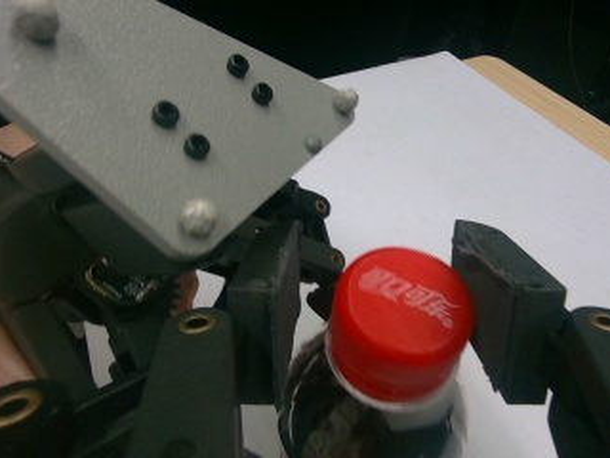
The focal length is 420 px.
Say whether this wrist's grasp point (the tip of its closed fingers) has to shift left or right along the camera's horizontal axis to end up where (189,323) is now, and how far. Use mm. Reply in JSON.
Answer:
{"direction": "left", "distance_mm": 40}

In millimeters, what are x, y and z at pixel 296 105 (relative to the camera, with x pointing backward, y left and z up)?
(-75, 1, 22)

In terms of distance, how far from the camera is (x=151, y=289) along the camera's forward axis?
0.094 m

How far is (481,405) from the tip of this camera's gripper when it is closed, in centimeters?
19.1

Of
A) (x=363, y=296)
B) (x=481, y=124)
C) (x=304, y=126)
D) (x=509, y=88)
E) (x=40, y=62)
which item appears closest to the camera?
(x=40, y=62)

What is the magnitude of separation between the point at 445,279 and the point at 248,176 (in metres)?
0.064

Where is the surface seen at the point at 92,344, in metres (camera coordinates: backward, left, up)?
(-0.274, 0.134, -0.073)

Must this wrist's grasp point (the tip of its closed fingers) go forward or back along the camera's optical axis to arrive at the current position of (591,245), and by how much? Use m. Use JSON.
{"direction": "forward", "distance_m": 0.217}

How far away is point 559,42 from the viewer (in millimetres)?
1368

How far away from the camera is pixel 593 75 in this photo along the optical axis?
1.370m

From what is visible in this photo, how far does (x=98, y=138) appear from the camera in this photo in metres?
0.056

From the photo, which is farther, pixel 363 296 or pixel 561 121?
pixel 561 121

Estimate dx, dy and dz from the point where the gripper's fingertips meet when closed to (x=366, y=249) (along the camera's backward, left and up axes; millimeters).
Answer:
(-220, -32, -10)

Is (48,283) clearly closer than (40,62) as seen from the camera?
No

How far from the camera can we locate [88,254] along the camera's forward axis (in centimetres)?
8.7

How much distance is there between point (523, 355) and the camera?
8.7 centimetres

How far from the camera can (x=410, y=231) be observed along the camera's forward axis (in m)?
0.341

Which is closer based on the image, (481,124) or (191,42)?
(191,42)

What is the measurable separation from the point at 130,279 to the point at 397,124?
39.9cm

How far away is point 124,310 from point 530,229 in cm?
34.3

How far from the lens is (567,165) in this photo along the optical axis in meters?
0.399

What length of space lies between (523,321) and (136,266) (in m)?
0.082

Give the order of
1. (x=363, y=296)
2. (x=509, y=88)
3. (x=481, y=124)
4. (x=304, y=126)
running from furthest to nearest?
(x=509, y=88) → (x=481, y=124) → (x=363, y=296) → (x=304, y=126)

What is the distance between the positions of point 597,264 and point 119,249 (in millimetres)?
358

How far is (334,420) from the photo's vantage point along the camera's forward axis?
0.374 feet

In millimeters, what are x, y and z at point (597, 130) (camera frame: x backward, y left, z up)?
(-474, -356, 120)

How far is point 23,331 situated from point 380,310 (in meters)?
0.073
